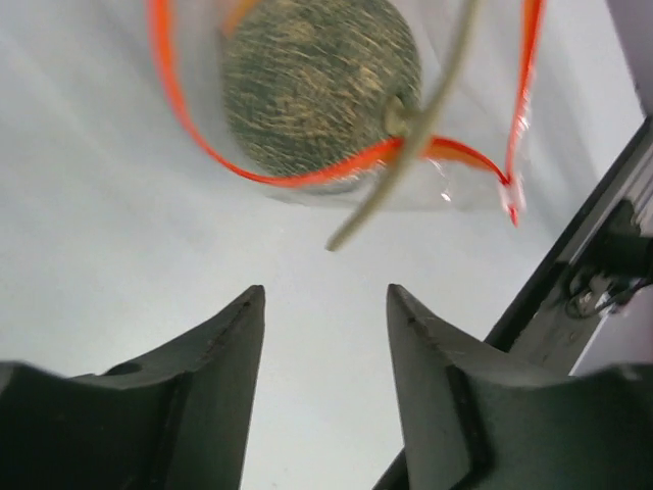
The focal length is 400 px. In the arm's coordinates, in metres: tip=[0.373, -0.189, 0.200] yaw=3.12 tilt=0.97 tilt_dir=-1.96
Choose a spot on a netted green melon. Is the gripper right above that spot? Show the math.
Netted green melon: pixel (313, 68)
Spot straight below the gripper: (218, 271)
Gap right in the image ≈ 0.018 m
Gap up in the image ≈ 0.107 m
Image right, in the arm's axes = (cos(yaw), sin(yaw)) = (cos(3.12), sin(3.12)) = (-1.000, 0.022)
Image up, in the arm's axes = (-sin(yaw), cos(yaw)) = (-0.022, -1.000)
Move = gap right * image right + gap up * image up = 0.018 * (-1.000, 0.022) + 0.107 * (-0.022, -1.000) = (-0.020, -0.107) m
New position = tip + move = (0.373, -0.189) + (-0.020, -0.107) = (0.353, -0.296) m
Distance to move = sqrt((-0.020)^2 + (-0.107)^2) = 0.109 m
Lined up (within 0.02 m)? 0.109 >= 0.02, so no
